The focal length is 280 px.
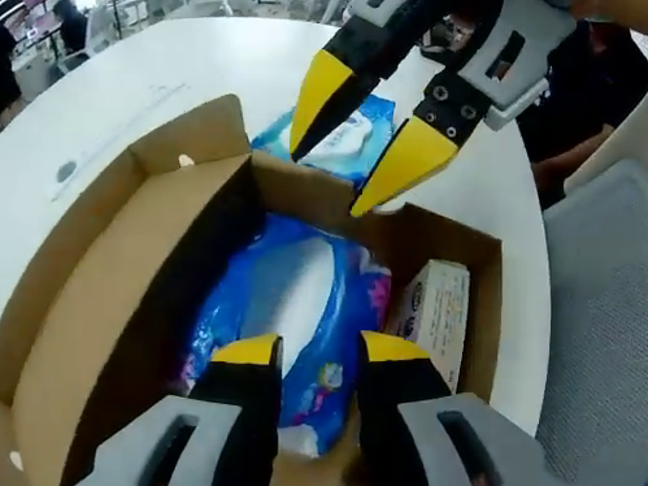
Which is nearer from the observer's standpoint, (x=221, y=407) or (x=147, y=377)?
(x=221, y=407)

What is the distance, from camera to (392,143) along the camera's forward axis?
0.092 metres

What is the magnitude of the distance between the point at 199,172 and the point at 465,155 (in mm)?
310

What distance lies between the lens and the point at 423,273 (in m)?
0.152

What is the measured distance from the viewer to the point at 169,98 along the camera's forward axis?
12.94 inches

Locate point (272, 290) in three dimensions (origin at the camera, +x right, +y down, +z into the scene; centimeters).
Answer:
(-2.8, 2.6, 14.4)

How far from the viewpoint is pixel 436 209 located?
254 mm

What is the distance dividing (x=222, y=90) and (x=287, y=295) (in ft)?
1.140

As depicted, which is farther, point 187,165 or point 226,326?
point 187,165

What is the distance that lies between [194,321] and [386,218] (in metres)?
0.117

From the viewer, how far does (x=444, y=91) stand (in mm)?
79

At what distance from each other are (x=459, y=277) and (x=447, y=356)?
0.047 meters

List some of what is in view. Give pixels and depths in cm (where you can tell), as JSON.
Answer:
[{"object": "blue wipes pack", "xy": [343, 138], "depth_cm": 24.3}, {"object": "open cardboard shoe box", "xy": [90, 333]}]

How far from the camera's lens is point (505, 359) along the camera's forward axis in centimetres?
17.9

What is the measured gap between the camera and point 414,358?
3.39 inches

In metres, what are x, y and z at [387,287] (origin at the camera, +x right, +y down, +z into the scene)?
(0.040, 0.028, 0.167)

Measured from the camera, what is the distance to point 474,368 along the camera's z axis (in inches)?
4.33

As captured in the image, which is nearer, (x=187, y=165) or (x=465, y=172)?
(x=187, y=165)
